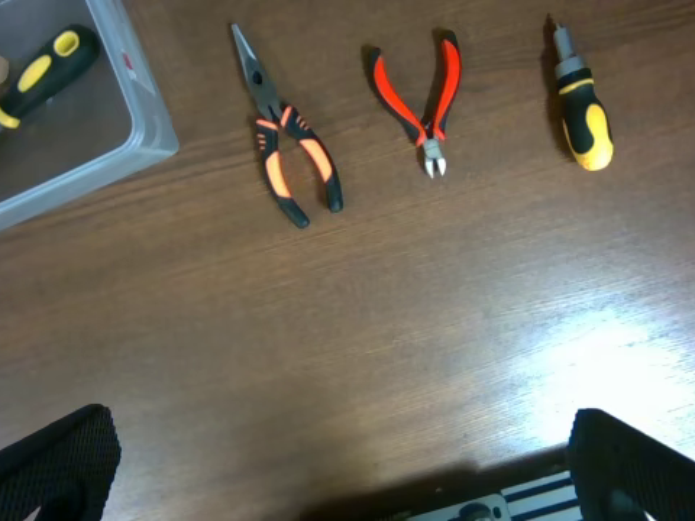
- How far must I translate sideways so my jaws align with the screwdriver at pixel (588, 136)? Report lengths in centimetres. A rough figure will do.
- 19cm right
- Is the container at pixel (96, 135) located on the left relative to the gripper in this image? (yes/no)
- Yes
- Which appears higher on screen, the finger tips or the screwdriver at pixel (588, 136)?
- The screwdriver at pixel (588, 136)
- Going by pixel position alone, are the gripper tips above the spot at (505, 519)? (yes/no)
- Yes
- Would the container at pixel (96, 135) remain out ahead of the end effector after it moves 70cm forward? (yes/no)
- No
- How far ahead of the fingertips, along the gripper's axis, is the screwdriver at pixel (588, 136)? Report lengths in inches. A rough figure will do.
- 12in
